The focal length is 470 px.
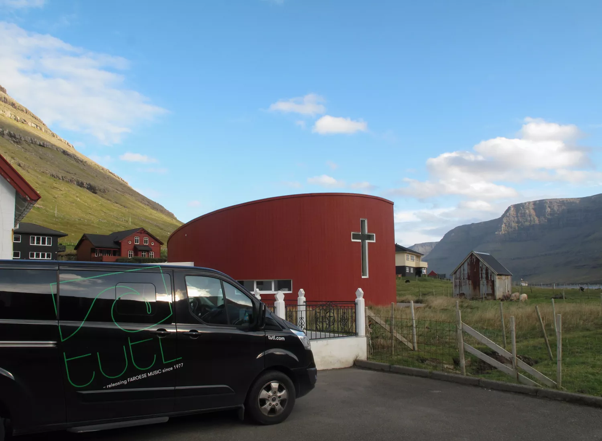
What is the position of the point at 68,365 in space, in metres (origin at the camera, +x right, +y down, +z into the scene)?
(-2.56, 1.60, 5.22)

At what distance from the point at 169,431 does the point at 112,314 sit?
1.82 m

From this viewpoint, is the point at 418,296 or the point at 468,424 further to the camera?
the point at 418,296

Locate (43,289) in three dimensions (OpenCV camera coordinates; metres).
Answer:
(-2.83, 0.76, 5.23)

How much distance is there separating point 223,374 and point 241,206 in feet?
59.3

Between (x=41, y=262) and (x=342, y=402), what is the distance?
4.99 metres

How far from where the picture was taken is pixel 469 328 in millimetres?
9570

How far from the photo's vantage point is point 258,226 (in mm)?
23125

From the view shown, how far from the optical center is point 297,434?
6.04m

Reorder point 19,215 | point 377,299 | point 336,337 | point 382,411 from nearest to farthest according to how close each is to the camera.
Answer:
point 382,411, point 336,337, point 19,215, point 377,299

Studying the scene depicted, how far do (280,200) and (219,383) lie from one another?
54.7 feet

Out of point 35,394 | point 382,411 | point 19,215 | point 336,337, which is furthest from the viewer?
point 19,215

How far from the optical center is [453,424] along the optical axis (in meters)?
6.47

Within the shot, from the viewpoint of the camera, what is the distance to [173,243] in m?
38.6

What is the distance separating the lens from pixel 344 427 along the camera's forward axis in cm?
631

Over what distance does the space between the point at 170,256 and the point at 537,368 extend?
111 ft

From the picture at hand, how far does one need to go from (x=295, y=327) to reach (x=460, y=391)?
11.5 ft

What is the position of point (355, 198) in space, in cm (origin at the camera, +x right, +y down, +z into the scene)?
(256, -105, 2236)

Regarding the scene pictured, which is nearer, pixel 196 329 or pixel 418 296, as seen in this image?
pixel 196 329

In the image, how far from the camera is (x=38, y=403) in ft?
16.4

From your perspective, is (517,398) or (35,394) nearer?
(35,394)

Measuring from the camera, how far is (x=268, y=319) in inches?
268

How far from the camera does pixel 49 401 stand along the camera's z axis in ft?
16.6
